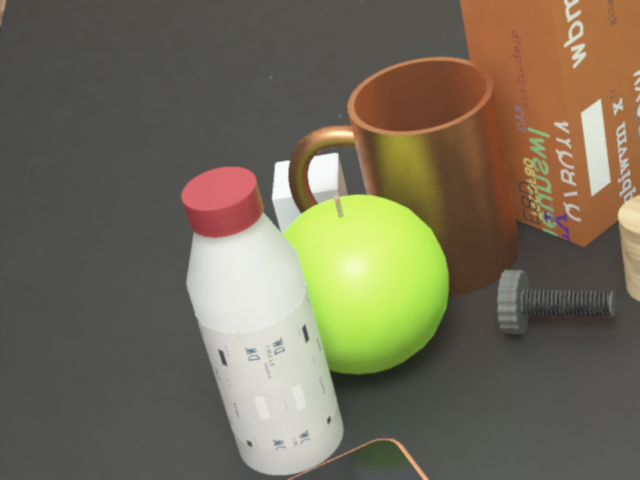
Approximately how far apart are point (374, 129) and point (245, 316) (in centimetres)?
12.8

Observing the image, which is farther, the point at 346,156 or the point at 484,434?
the point at 346,156

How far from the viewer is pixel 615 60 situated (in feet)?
2.375

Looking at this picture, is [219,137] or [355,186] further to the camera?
[219,137]

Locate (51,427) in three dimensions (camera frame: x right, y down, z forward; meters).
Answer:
(-0.125, 0.087, 0.727)

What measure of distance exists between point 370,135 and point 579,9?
4.25 inches

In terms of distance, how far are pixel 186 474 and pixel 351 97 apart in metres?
0.190

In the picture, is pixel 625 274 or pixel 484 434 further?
pixel 625 274

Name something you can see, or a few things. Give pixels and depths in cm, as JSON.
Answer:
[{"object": "mug", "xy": [430, 162], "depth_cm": 70.2}, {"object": "bolt", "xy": [544, 302], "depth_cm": 70.0}]

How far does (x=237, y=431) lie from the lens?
0.667 metres

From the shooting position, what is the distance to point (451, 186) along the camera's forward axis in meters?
0.710

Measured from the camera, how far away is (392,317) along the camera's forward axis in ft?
2.195

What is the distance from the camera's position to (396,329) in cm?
67.3

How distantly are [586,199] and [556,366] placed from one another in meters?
0.095

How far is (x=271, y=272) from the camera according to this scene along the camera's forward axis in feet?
2.027

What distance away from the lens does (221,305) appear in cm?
61.8

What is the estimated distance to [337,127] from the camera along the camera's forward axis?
73.4 centimetres

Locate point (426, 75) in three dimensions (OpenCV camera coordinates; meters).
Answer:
(0.051, -0.079, 0.750)
